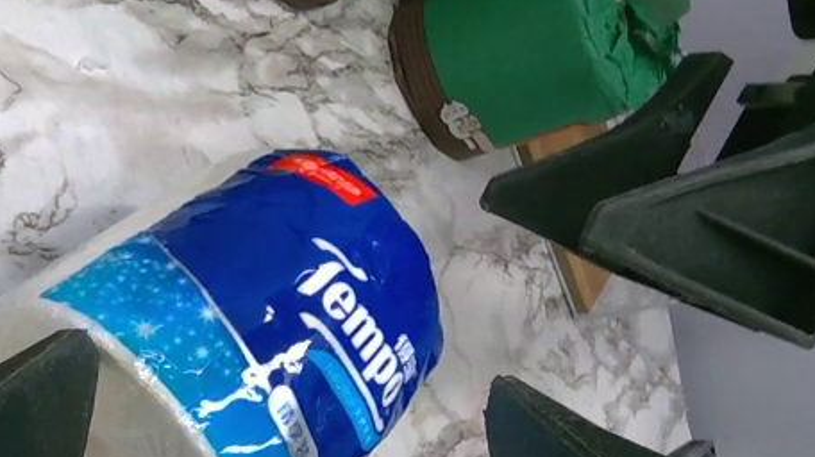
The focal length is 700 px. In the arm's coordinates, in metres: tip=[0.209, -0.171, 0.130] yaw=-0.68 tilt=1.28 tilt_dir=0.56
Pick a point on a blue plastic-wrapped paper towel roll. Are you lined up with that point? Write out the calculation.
Blue plastic-wrapped paper towel roll: pixel (263, 322)
Spot straight below the gripper: (250, 397)
Gap right in the image ~ 0.003 m
Gap up in the image ~ 0.018 m
Image right, in the arm's axes = (cos(yaw), sin(yaw)) = (cos(-0.68), sin(-0.68)) = (0.778, -0.629)
Image up, in the arm's axes = (-sin(yaw), cos(yaw)) = (0.629, 0.778)
Move = gap right * image right + gap up * image up = 0.003 * (0.778, -0.629) + 0.018 * (0.629, 0.778) = (0.014, 0.012) m
New position = tip + move = (0.209, -0.171) + (0.014, 0.012) = (0.223, -0.159) m
Length of the move = sqrt(0.014**2 + 0.012**2) = 0.018 m
Lined up (within 0.02 m)? 0.018 < 0.02, so yes
